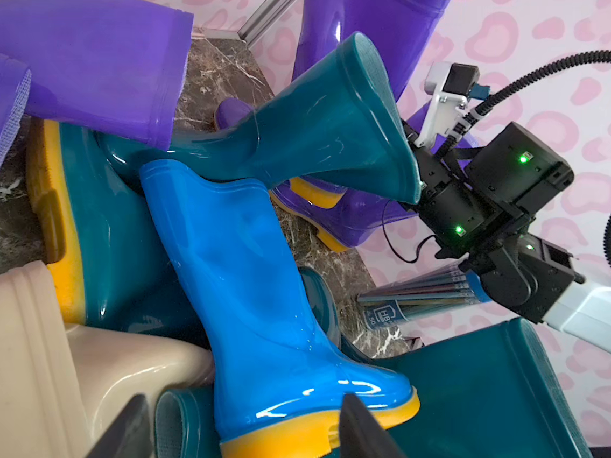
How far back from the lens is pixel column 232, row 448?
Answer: approximately 24.8 cm
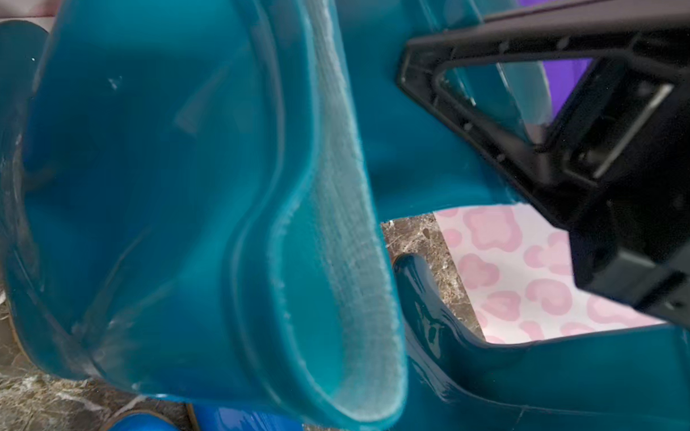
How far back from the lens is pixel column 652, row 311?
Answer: approximately 13.0 cm
